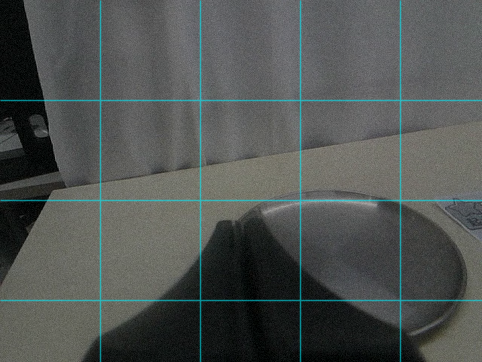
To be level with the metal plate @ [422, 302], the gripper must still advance 18.2 centimetres.
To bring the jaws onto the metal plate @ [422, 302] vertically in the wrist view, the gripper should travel 17.2 centimetres down.
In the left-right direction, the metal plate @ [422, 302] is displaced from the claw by 16.9 centimetres right.
